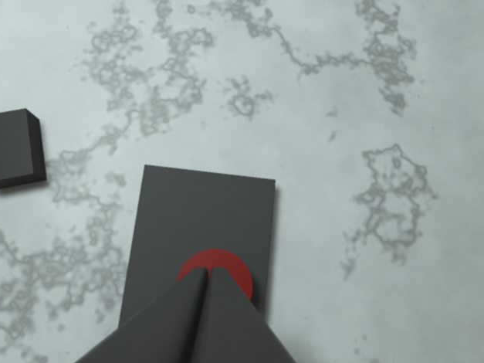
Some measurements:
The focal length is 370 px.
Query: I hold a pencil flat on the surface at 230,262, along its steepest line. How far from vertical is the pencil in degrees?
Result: 90 degrees
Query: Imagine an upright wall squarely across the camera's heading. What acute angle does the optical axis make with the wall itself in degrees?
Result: 13 degrees
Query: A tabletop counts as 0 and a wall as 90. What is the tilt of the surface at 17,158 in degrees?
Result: 0 degrees
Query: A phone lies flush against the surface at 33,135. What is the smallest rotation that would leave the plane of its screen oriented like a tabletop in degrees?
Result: 90 degrees
